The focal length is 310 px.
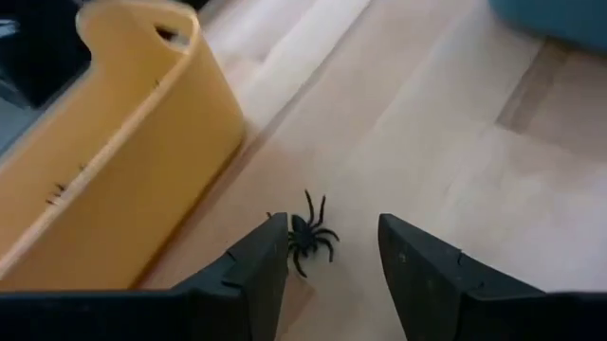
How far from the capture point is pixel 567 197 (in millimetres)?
105

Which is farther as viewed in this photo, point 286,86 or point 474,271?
point 286,86

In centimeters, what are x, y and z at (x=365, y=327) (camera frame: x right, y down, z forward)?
(2.1, 5.4, 10.6)

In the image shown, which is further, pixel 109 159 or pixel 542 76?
pixel 542 76

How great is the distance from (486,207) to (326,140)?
0.072m

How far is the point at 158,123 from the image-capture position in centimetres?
11.0

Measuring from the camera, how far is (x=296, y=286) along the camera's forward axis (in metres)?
0.120

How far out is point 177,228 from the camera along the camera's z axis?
150 mm

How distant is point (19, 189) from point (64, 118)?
4.5 cm

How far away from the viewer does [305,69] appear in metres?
0.175

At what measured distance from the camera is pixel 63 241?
0.100 metres

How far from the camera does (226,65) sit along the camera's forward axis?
200 millimetres

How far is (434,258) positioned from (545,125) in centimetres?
8.8

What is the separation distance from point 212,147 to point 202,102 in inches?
0.92

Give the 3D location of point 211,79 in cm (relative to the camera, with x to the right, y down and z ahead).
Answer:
(-4.0, -4.0, 12.9)

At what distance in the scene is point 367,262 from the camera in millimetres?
116

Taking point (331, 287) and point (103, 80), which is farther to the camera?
point (103, 80)
